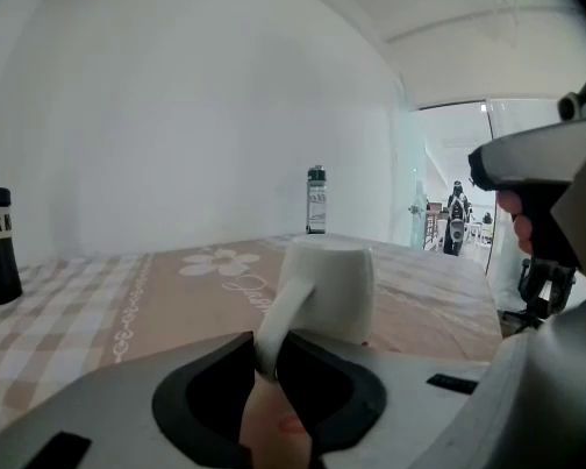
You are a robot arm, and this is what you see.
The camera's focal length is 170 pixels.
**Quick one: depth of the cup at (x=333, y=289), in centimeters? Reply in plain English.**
Close to 10.0 cm.

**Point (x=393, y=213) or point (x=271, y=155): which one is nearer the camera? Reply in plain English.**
That's point (x=271, y=155).

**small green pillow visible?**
No.

